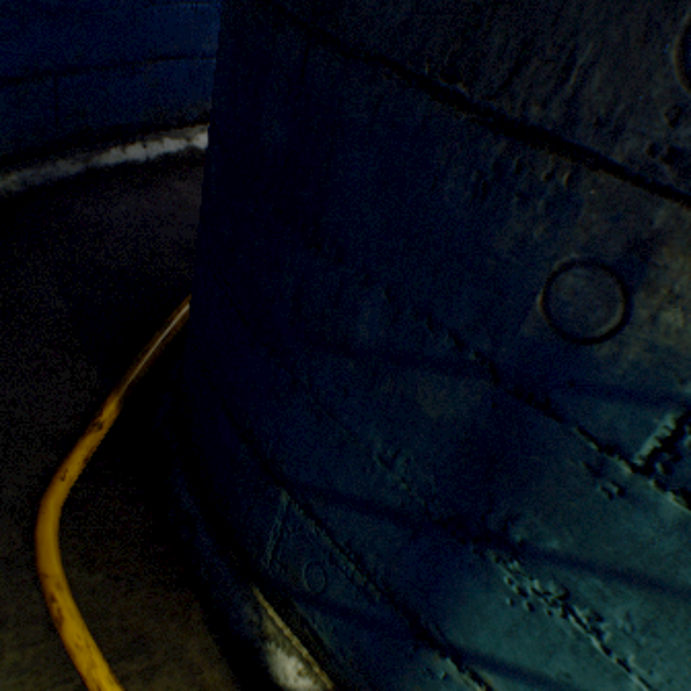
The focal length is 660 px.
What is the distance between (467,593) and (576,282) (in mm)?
643

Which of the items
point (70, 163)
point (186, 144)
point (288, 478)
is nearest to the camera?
point (288, 478)

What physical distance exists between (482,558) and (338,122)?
0.82 m

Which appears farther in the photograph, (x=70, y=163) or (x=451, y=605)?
(x=70, y=163)

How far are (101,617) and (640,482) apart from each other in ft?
5.05

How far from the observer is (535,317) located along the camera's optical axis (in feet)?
3.37

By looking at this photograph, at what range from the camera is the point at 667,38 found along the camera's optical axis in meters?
0.83

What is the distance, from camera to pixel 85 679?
1.64 meters

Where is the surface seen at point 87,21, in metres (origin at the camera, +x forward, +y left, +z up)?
(3.64, 1.46, 1.81)

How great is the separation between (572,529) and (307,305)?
2.11 ft

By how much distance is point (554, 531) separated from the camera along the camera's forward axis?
112cm

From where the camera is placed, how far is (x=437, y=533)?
129 cm

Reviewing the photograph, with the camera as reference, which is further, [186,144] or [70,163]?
[186,144]

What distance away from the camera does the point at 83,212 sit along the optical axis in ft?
12.2

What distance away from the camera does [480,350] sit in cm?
111

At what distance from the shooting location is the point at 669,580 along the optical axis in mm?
1016

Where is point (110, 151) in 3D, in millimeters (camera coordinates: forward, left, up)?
(4151, 1536, 1248)

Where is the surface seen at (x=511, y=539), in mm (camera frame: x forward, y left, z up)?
(1179, -273, -339)

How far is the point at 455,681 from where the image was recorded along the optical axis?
4.55 feet

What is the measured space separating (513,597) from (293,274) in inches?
29.5

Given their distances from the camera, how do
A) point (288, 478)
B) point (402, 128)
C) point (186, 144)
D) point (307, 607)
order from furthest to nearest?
point (186, 144)
point (307, 607)
point (288, 478)
point (402, 128)

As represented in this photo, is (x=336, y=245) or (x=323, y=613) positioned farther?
(x=323, y=613)

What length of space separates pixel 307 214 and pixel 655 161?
2.07ft
